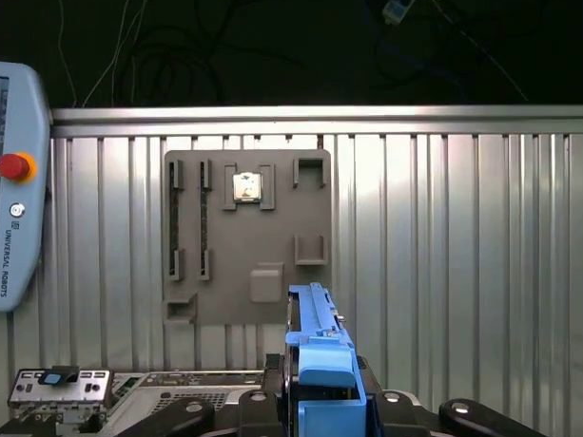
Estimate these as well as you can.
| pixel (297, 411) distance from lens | 0.119 meters |
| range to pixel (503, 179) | 0.484 meters |
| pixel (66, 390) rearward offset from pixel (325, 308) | 0.154 meters |
